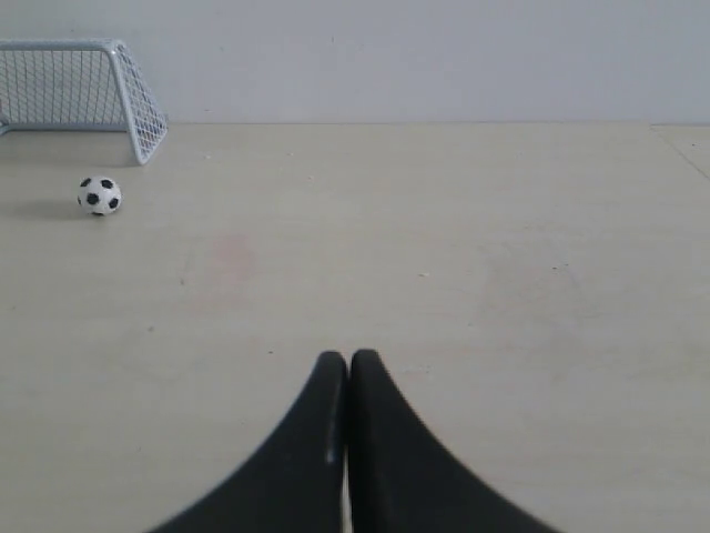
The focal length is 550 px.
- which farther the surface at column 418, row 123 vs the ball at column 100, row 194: The surface at column 418, row 123
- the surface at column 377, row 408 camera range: 9.1 cm
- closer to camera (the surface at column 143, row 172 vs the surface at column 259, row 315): The surface at column 259, row 315
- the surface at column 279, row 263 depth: 43.3 cm
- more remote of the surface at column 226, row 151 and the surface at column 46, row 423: The surface at column 226, row 151
